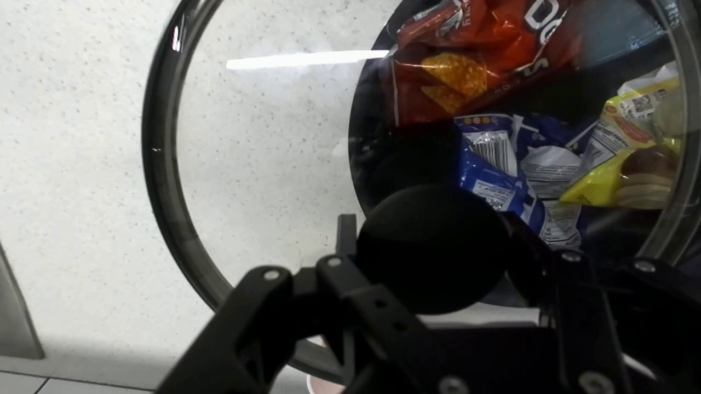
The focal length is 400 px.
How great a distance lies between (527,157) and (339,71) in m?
0.156

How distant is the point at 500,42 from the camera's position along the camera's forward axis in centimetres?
24.1

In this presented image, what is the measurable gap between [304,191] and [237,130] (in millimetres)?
78

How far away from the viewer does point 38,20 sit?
31.2 cm

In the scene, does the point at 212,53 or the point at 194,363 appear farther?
the point at 212,53

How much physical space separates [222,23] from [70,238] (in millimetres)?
287

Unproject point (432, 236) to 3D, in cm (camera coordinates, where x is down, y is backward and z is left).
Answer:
(1.6, -14.8, -2.9)

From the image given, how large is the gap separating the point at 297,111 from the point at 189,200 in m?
0.142

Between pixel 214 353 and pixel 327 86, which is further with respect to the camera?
pixel 327 86

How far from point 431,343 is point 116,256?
434mm

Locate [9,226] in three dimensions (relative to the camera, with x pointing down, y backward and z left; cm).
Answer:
(3.5, -41.5, 35.8)

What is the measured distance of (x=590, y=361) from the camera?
7.4 centimetres

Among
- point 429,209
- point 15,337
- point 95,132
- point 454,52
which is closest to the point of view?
point 429,209

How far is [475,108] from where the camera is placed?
280mm

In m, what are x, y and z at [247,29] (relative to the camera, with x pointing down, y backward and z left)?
(-0.123, -0.301, 0.080)

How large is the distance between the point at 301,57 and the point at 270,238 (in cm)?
17.7

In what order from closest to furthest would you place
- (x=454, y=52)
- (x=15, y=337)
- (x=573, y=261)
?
(x=573, y=261) < (x=454, y=52) < (x=15, y=337)

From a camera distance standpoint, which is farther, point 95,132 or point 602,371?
point 95,132

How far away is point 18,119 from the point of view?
0.354m

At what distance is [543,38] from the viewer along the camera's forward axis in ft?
0.791

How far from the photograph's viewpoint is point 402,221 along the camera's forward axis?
0.149 m

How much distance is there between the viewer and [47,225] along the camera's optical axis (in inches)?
16.16

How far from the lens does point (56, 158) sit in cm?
37.1
